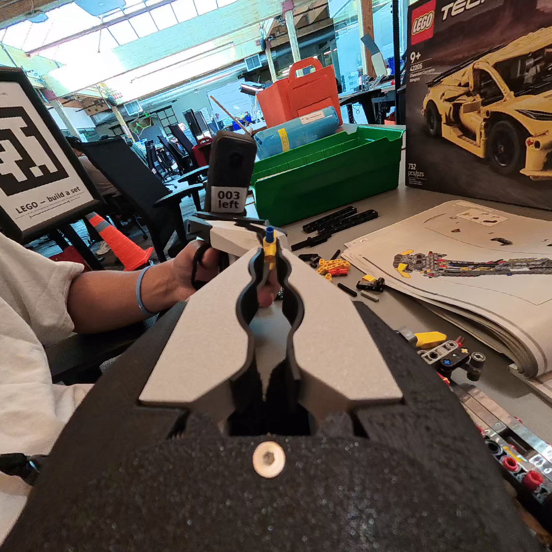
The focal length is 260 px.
What depth does the camera see the white sleeve seen at (10,276) at (inches)? A rough figure will do.
Answer: Around 13 inches.
What depth does the camera see the orange cone seen at (119,239) at (inches)? A rough figure will do.
Answer: Around 95 inches.
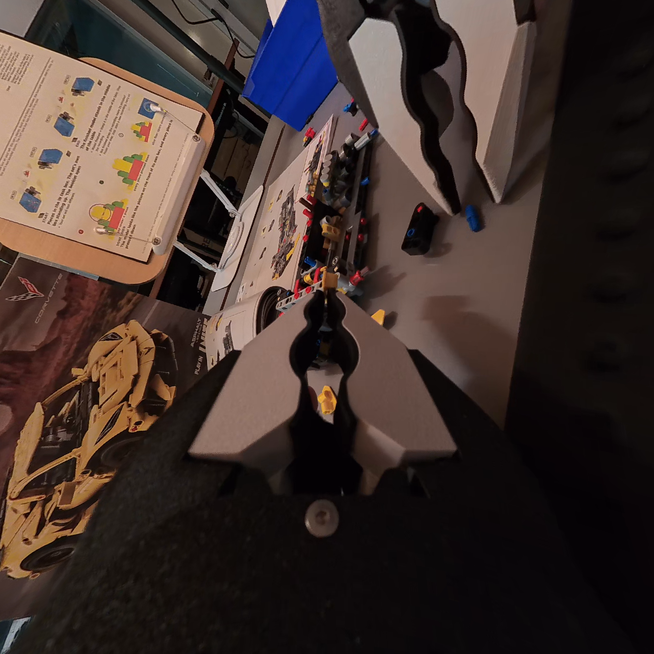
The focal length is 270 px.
What depth does the camera see the yellow connector seen at (330,281) at (inches)? A rough figure will do.
Answer: Around 6 inches.
What depth does the camera see the open instruction booklet seen at (283,212) at (inches)? A rough figure will do.
Answer: Around 16 inches.
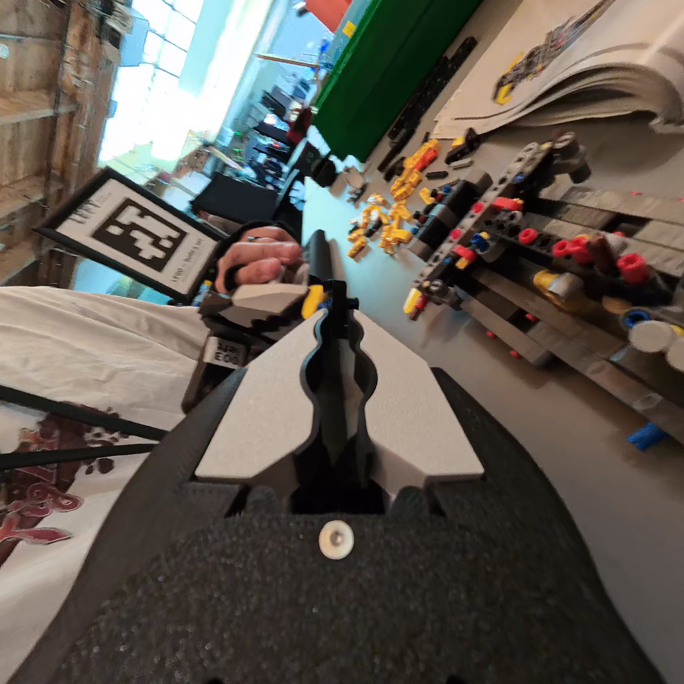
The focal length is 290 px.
What depth does the camera see the open instruction booklet seen at (573,73) at (inches)? A rough figure will do.
Answer: Around 5 inches.
What depth does the camera see the green box seen at (381,73) at (inches)? A rough figure will do.
Answer: Around 16 inches.
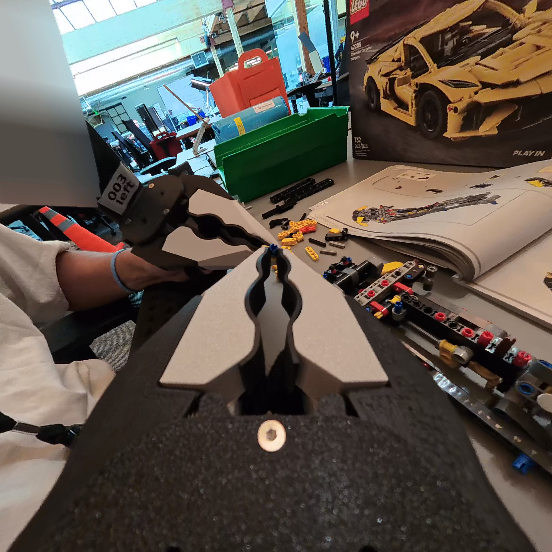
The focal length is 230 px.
What depth does the camera see pixel (393,343) at (inches)? A rough figure will do.
Answer: Around 3 inches.
What depth does the camera see the green bin seen at (283,155) at (inches)? A rough figure will do.
Answer: Around 19 inches.
